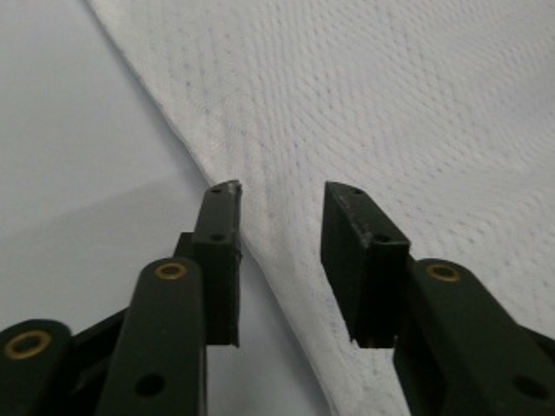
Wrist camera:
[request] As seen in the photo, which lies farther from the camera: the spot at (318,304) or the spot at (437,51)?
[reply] the spot at (437,51)
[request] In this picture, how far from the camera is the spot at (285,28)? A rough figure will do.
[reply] around 169mm
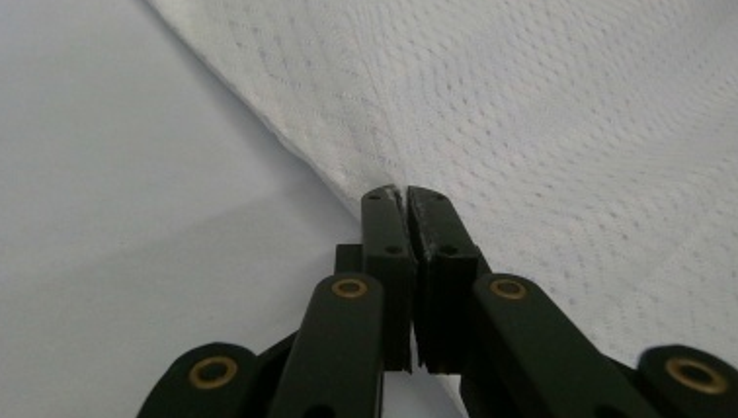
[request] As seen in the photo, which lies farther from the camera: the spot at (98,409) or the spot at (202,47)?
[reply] the spot at (202,47)
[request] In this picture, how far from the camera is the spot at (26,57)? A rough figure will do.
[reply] around 115mm
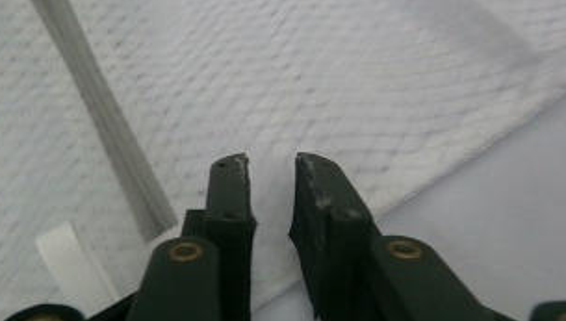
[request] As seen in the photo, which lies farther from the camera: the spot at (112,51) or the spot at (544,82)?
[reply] the spot at (112,51)
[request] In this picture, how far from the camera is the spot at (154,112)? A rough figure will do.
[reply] around 145mm
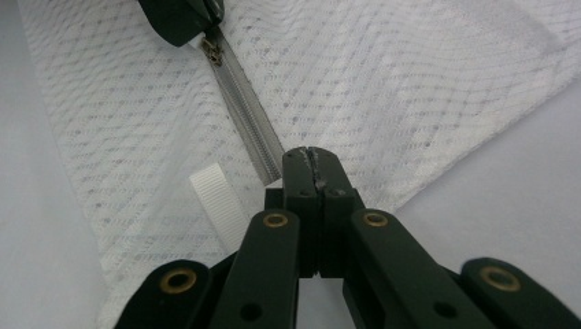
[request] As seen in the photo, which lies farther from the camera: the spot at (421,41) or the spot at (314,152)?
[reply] the spot at (421,41)
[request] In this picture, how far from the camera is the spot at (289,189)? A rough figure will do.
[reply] around 77mm
